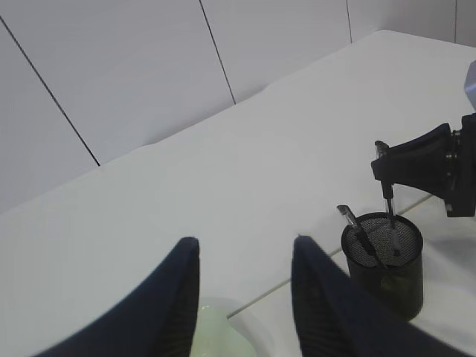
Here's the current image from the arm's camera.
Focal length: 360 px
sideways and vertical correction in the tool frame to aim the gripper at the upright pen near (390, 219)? right: 17.0 cm; down: 13.5 cm
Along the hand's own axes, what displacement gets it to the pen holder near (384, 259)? right: 16.5 cm; down: 18.2 cm; forward: 26.1 cm
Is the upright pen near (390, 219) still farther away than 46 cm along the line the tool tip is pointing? no
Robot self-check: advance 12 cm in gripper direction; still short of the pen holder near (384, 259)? yes
